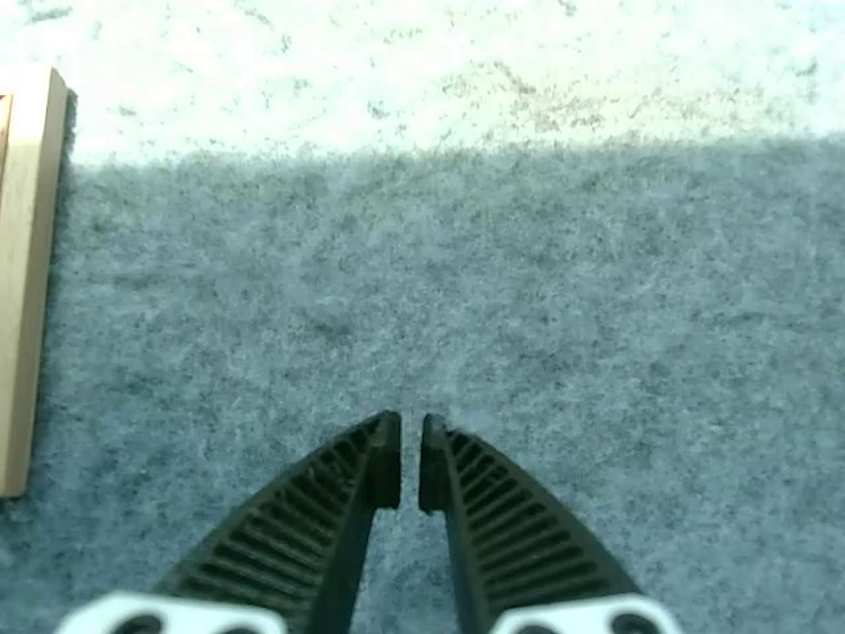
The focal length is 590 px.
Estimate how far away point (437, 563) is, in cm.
14.1
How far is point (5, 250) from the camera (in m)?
0.15
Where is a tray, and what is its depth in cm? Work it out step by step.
Position in the image: (29, 264)
Endpoints: (33, 71), (33, 433)
Apparent span = 433 − 71 = 362 px
Actual span ≈ 10.2 cm
Distance from the camera = focal length × actual span / apparent span = 590 × 10.2 / 362 = 16.6 cm
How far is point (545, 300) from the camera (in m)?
0.16
